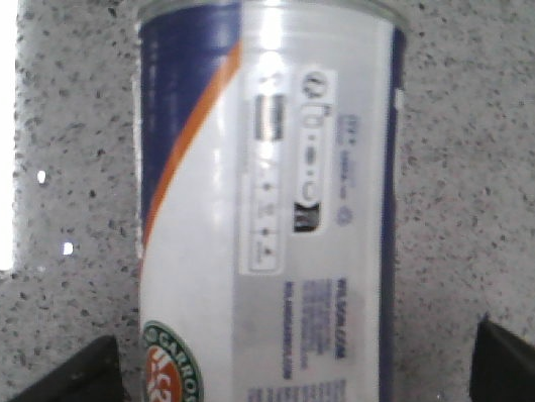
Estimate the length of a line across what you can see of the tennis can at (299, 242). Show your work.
Physical size ~ 5.2 cm
Edges: (142, 242), (394, 242)
Apparent size = 394 - 142 = 252 px
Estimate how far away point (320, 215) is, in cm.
9.3
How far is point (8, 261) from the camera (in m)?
0.157
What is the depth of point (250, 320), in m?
0.092
